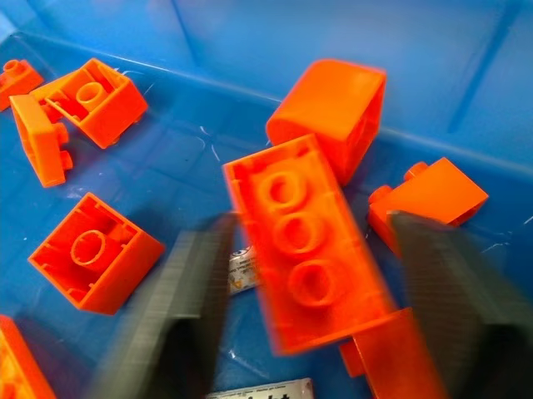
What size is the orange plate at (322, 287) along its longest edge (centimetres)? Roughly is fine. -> 6 centimeters
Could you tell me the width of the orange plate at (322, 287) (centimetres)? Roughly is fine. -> 3 centimeters
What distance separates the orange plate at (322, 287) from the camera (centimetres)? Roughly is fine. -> 9 centimeters
